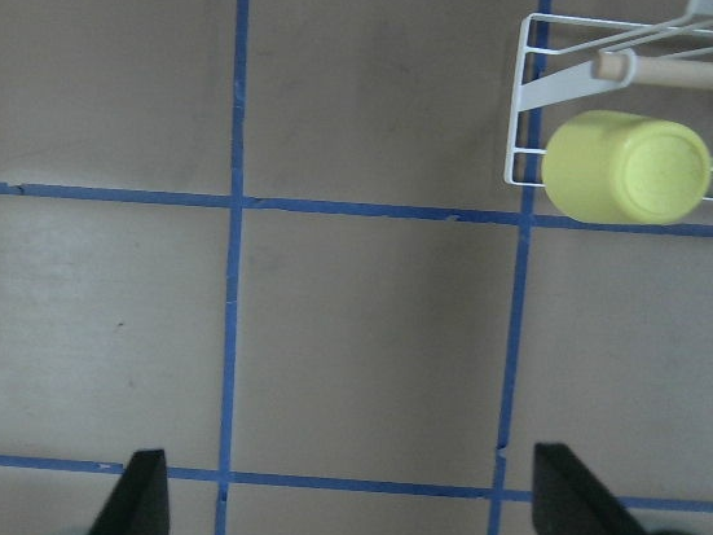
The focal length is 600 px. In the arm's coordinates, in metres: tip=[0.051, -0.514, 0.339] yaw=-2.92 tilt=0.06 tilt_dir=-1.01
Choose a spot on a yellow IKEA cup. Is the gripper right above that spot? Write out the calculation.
Yellow IKEA cup: at (614, 167)
Where the gripper would land: (326, 289)
Gap right in the image ≈ 0.160 m
Gap up in the image ≈ 0.087 m
Image right, in the arm's axes = (cos(yaw), sin(yaw)) = (cos(-2.92), sin(-2.92)) = (-0.976, -0.220)
Image up, in the arm's axes = (-sin(yaw), cos(yaw)) = (0.220, -0.976)
Move = gap right * image right + gap up * image up = 0.160 * (-0.976, -0.220) + 0.087 * (0.220, -0.976) = (-0.137, -0.120) m
Goal = tip + move = (0.051, -0.514) + (-0.137, -0.120) = (-0.086, -0.634) m
Length of the move = sqrt((-0.137)^2 + (-0.120)^2) = 0.182 m
Lined up (within 0.02 m)? 0.182 >= 0.02, so no
